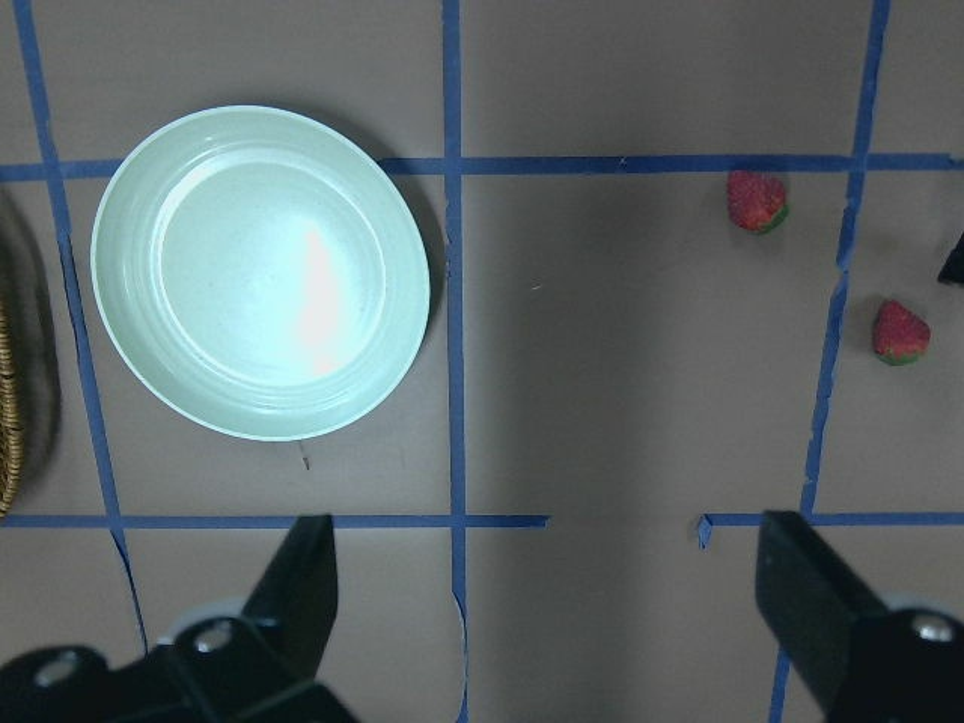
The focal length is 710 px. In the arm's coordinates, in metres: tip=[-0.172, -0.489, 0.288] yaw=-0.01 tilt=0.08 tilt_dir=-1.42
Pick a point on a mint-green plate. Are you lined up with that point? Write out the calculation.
Mint-green plate: pixel (259, 267)
Going straight down, the gripper lands at: (516, 292)
Offset right in the picture ≈ -0.155 m
Offset up in the picture ≈ 0.018 m
Picture right, in the arm's axes = (cos(yaw), sin(yaw)) = (cos(-0.01), sin(-0.01)) = (1.000, -0.010)
Picture up, in the arm's axes = (-sin(yaw), cos(yaw)) = (0.010, 1.000)
Move = offset right × picture right + offset up × picture up = -0.155 × (1.000, -0.010) + 0.018 × (0.010, 1.000) = (-0.155, 0.020) m
Goal = tip + move = (-0.172, -0.489) + (-0.155, 0.020) = (-0.327, -0.469) m
Distance to move = √((-0.155)² + 0.020²) = 0.156 m
Lined up (within 0.02 m)? 0.156 ≥ 0.02, so no
